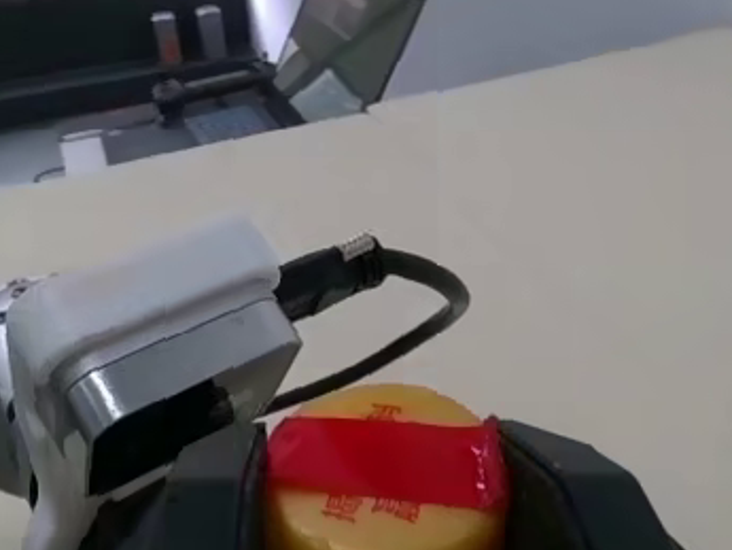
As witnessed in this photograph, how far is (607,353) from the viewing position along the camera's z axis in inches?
17.79

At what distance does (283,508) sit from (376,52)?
90.1 cm

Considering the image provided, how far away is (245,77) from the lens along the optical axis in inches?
45.96

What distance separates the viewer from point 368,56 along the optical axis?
37.64 inches

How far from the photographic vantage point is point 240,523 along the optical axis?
2.81 inches

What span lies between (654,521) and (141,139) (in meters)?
1.050

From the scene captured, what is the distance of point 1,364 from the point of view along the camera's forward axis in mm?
207

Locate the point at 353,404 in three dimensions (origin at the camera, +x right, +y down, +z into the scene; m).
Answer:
(-0.002, 0.015, 0.097)

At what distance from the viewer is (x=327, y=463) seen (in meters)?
0.089

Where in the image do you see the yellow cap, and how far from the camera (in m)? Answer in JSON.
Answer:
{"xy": [385, 538], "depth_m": 0.082}

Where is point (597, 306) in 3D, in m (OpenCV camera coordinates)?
(0.131, 0.019, 0.490)

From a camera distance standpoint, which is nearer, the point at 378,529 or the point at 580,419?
the point at 378,529

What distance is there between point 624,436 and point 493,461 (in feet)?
1.083

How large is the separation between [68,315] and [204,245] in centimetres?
2.5

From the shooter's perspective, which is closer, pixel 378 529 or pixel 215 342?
pixel 378 529

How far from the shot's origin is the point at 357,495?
0.086 m

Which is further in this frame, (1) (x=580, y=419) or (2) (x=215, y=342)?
(1) (x=580, y=419)

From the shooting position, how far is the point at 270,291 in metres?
0.140
